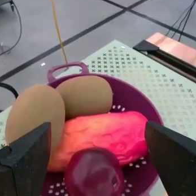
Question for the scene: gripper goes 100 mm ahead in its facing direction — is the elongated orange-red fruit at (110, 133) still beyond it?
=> No.
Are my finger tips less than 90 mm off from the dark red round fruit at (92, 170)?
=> Yes.
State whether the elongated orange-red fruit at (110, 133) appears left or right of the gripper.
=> Pretty sure it's right.
